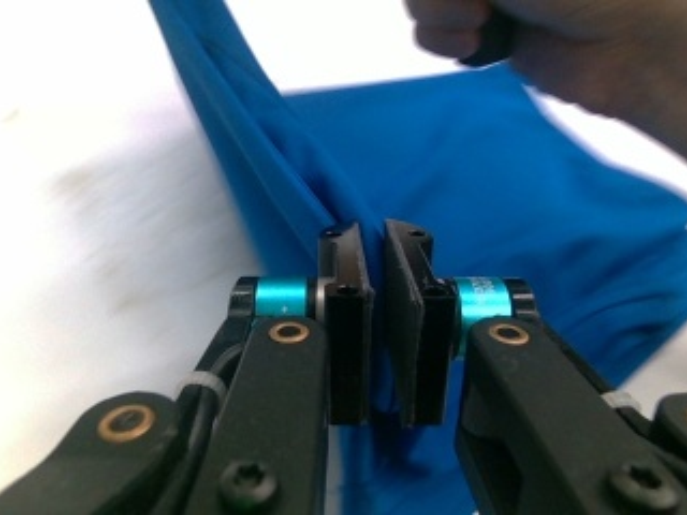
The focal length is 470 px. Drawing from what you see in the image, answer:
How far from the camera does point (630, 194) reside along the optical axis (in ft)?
1.000

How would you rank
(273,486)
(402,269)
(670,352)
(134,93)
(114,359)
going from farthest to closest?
(134,93) → (670,352) → (114,359) → (402,269) → (273,486)

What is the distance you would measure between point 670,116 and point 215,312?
155 millimetres

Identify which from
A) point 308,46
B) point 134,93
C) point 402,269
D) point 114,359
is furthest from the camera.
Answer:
point 308,46

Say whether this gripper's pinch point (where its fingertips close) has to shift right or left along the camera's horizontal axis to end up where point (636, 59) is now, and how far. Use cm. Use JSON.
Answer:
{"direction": "right", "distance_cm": 7.0}

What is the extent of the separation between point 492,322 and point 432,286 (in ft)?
0.048

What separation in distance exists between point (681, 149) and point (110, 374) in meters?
0.182

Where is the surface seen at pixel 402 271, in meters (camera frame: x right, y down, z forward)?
(0.012, 0.003, 0.096)

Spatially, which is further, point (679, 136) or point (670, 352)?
point (670, 352)

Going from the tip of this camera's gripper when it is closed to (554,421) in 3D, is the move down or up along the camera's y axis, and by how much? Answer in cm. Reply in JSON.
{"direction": "down", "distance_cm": 1.8}

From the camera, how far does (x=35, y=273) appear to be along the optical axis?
0.165 metres

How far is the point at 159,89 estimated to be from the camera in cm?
25.7

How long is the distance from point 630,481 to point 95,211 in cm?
19.9

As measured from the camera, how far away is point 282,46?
32.8cm

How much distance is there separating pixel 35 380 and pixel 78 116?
5.53 inches

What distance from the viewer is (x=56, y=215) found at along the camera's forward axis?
184 millimetres

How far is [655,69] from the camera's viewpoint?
0.122 m

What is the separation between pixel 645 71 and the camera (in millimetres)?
124

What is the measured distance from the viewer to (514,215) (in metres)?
0.259

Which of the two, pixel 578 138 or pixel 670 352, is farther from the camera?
pixel 578 138

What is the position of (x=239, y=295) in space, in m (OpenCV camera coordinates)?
(-0.021, 0.007, 0.092)

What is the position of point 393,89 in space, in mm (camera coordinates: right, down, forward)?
(33, -113, 312)

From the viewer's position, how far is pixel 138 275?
0.578ft

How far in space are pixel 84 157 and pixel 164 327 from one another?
9.9 centimetres

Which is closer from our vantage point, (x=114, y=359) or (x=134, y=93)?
(x=114, y=359)

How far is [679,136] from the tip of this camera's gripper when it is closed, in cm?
9.0

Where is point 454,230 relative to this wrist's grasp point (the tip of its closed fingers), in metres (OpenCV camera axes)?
(0.050, -0.016, 0.130)
